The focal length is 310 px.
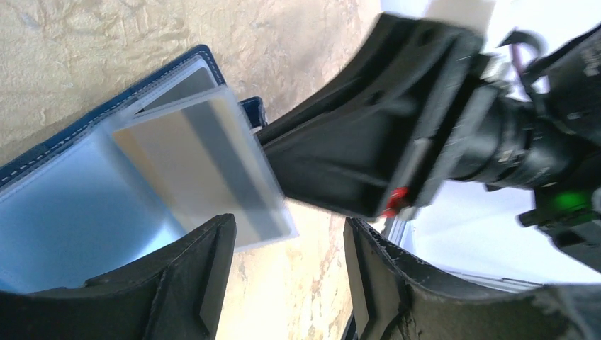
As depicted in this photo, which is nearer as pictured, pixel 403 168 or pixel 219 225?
pixel 219 225

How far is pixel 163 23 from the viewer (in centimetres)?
15.6

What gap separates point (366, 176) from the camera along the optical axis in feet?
0.505

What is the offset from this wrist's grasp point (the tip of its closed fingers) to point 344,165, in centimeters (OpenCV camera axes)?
(2.7, -2.8, 0.5)

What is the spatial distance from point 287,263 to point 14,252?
0.193 meters

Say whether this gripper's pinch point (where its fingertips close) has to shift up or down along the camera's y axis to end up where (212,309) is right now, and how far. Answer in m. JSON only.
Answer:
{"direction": "down", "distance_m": 0.026}

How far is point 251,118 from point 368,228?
0.114 m

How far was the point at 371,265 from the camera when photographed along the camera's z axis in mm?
93

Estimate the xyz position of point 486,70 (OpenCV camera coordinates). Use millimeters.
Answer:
(78, -44, 130)

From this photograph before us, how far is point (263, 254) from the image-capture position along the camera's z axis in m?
0.240

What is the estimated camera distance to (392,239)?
0.587 metres

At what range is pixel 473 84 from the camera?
0.444 ft

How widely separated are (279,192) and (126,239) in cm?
7.6

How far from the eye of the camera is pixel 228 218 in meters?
0.137

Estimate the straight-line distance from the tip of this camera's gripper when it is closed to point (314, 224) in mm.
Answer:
169

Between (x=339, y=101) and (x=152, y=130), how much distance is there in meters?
0.094

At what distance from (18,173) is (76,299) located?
9.7 cm

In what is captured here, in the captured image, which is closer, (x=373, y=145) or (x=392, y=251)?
(x=392, y=251)

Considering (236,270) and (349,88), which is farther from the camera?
(236,270)

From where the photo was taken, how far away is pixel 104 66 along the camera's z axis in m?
0.133

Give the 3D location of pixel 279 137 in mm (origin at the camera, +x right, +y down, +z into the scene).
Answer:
(-13, -17, 152)

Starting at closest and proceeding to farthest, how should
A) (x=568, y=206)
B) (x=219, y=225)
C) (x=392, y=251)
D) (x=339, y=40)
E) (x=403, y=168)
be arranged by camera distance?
1. (x=392, y=251)
2. (x=219, y=225)
3. (x=403, y=168)
4. (x=568, y=206)
5. (x=339, y=40)

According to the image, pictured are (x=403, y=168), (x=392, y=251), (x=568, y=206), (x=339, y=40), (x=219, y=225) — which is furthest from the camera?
(x=339, y=40)

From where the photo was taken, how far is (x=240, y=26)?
8.09 inches

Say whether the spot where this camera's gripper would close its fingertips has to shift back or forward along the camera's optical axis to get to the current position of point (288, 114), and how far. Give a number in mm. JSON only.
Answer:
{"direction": "forward", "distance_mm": 19}

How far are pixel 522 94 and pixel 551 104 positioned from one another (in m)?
0.016

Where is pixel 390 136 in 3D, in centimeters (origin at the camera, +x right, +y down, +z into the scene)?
(4.1, -1.8, 14.8)
